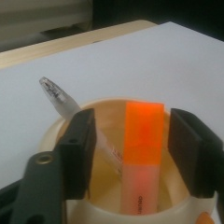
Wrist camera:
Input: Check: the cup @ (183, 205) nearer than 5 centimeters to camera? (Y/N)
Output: N.
